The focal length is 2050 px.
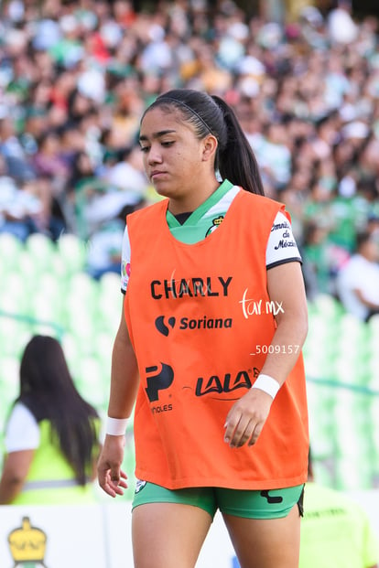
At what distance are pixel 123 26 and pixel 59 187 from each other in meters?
11.0

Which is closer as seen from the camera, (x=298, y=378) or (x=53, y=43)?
(x=298, y=378)

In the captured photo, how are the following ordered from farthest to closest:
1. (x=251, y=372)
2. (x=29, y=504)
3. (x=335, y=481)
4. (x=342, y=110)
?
(x=342, y=110)
(x=335, y=481)
(x=29, y=504)
(x=251, y=372)

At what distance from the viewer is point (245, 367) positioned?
5.44 m

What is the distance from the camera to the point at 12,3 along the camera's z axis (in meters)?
28.0

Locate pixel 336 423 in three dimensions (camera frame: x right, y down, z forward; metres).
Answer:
(1.03, 0.98, 14.37)

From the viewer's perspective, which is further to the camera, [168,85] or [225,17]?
[225,17]

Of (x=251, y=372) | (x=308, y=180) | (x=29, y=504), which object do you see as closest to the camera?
(x=251, y=372)

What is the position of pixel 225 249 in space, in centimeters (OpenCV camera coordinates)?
(10, -9, 552)

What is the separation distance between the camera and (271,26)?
36.1 m

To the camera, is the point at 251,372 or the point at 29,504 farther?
the point at 29,504

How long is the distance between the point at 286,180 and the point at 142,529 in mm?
18637

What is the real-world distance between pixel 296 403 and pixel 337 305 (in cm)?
1428

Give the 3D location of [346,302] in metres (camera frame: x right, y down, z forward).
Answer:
(1.52, 0.18, 19.89)

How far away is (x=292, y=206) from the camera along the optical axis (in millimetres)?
21156

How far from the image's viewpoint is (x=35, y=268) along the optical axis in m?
17.0

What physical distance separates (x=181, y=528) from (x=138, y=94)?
19.9 metres

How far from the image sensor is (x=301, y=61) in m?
33.8

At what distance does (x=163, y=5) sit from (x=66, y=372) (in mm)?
26434

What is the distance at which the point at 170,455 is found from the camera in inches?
215

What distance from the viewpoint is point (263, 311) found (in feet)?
18.0

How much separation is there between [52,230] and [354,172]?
7861 millimetres

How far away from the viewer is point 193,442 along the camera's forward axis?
5.39 meters
